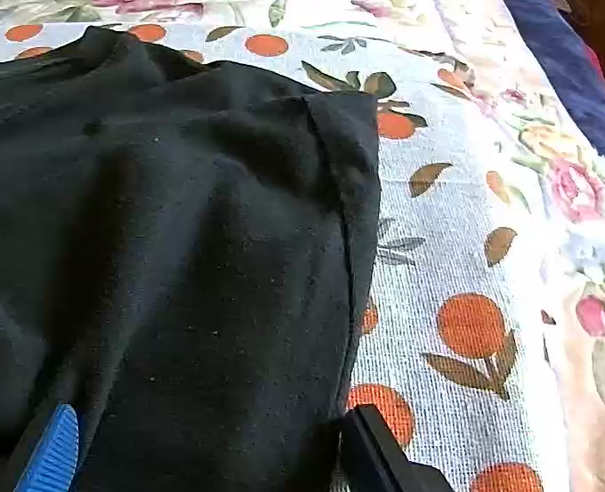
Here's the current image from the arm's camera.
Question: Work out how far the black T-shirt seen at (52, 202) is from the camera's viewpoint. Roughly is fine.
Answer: 14 centimeters

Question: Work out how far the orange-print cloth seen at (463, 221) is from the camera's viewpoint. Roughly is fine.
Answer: 16 centimeters

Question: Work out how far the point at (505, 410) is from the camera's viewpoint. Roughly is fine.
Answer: 12 centimeters

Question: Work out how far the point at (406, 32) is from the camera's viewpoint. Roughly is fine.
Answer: 80 centimeters

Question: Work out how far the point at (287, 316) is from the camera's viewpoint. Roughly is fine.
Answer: 12 centimeters

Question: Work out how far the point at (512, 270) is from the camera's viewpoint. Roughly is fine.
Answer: 15 centimeters

